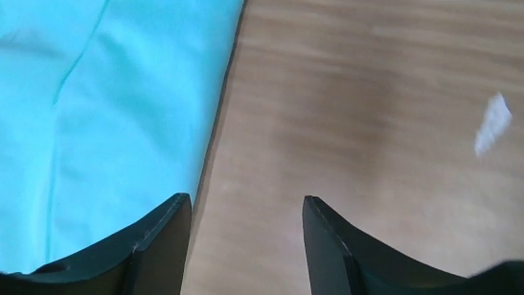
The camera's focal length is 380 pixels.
length the small white label please
[inches] Just the number.
1
What is the Euclidean distance between the cloth at 106,25 and the small white label at 497,116 in inches? Just the number.
9
Along the viewing direction, how far away is the cloth in inches? Just the number.
10
